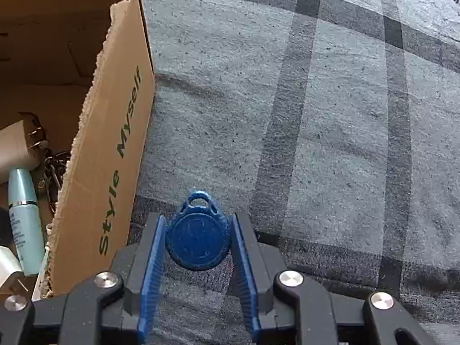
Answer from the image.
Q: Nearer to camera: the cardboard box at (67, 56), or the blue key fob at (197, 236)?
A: The blue key fob.
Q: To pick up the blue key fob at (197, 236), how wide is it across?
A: 1.0 inches.
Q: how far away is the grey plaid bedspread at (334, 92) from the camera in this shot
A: 10.6 inches.
